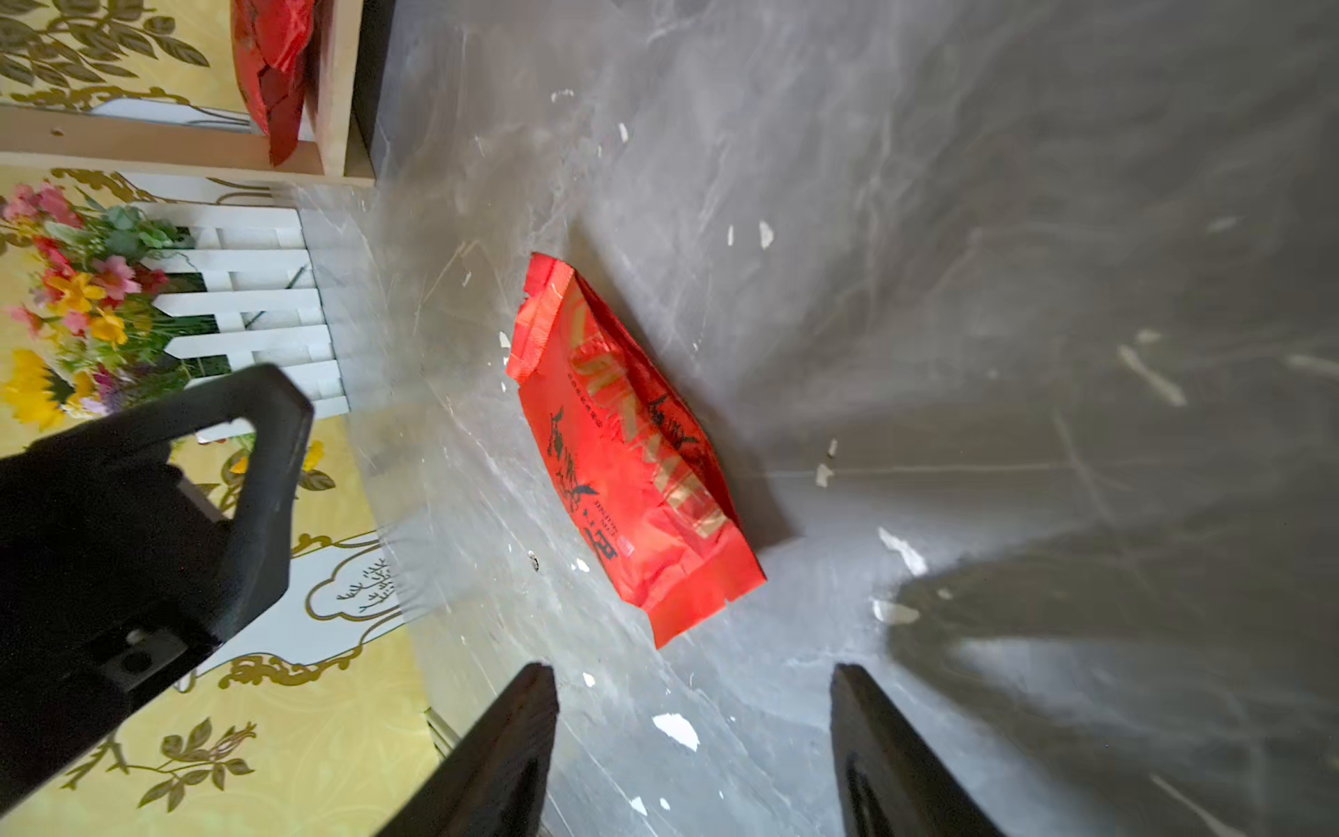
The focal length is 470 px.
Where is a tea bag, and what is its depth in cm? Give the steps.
Pixel: (623, 464)
Endpoints: (526, 297), (721, 610)
Size in the image = √((721 − 526)² + (610 − 297)²) = 369 px
Real size ≈ 10.3 cm
Distance = focal length × real size ÷ size in the image = 470 × 10.3 ÷ 369 = 13.1 cm
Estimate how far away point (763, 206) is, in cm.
10.2
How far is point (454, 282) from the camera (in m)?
0.23
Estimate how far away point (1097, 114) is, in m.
0.06
